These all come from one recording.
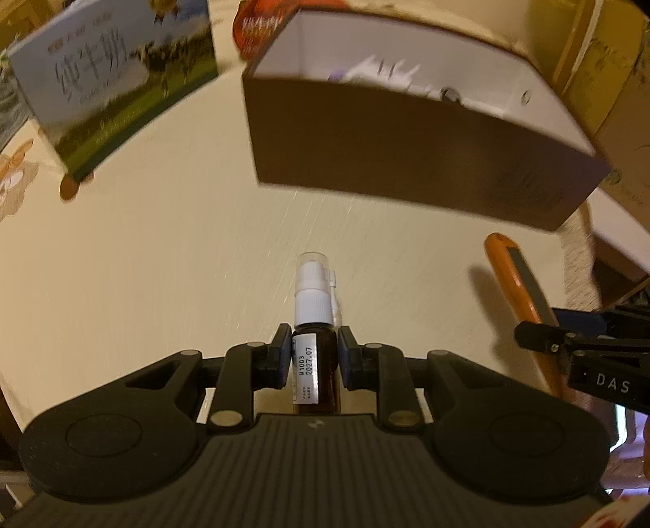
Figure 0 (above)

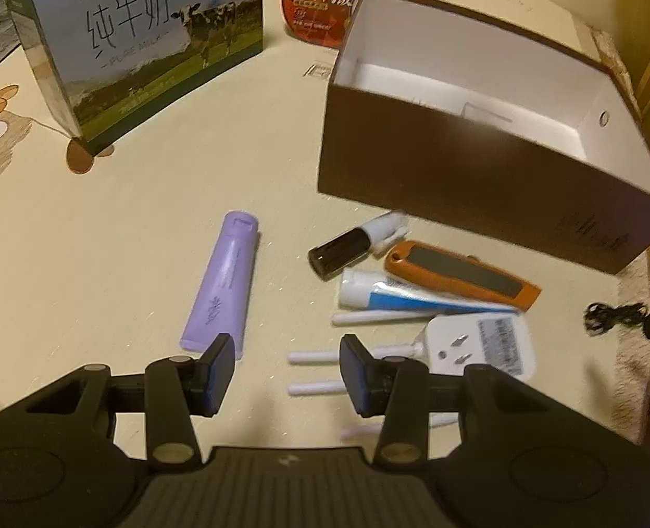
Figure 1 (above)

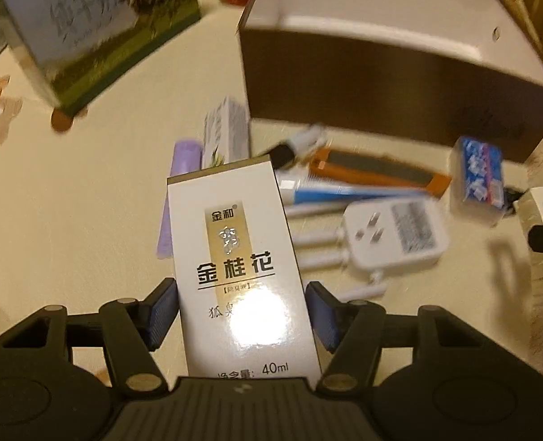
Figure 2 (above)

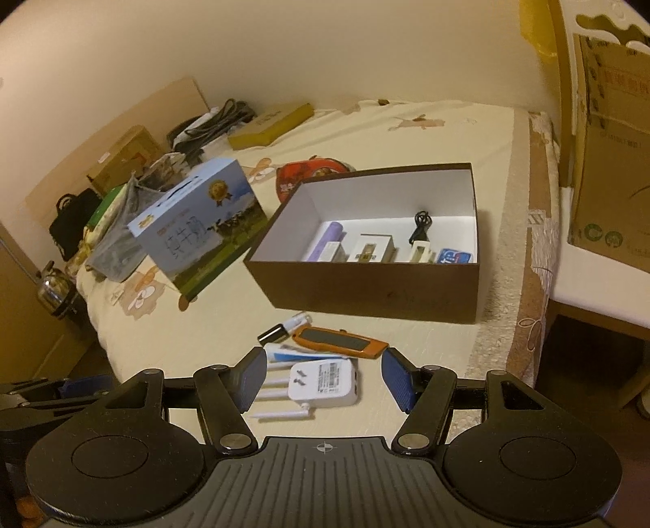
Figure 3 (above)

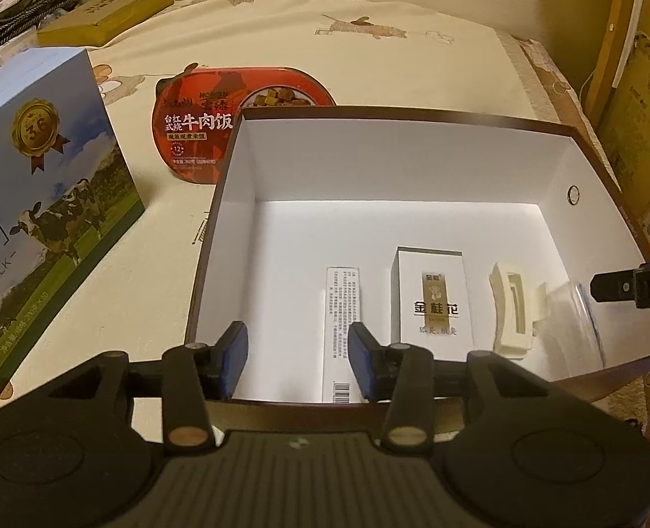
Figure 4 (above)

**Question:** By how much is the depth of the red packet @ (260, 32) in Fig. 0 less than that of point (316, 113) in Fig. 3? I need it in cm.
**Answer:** 97.0 centimetres

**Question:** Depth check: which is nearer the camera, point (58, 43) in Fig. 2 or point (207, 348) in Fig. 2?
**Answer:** point (207, 348) in Fig. 2

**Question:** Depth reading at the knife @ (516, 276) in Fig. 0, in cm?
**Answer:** 18.2 centimetres

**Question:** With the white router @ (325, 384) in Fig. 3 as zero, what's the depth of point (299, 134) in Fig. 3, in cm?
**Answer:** 80.6 centimetres

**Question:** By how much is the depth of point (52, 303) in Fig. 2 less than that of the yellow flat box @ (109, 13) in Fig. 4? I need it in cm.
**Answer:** 43.0 centimetres

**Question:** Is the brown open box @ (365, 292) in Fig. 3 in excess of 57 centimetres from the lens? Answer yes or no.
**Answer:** no

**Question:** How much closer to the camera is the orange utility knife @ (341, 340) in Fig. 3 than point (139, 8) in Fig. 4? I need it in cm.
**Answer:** 33.8 centimetres

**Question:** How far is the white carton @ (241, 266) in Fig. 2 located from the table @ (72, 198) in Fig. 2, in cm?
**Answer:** 27.3 centimetres

